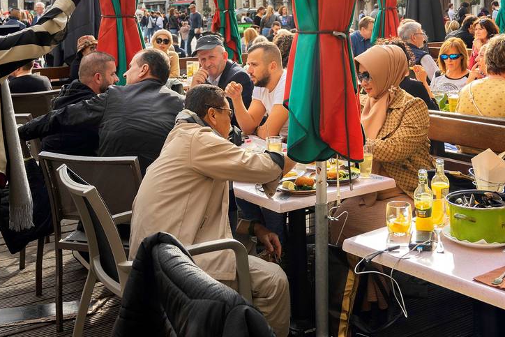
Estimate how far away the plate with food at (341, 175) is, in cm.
366.6
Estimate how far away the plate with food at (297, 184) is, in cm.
352.0
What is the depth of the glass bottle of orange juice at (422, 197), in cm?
270.9
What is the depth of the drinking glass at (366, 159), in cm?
374.2
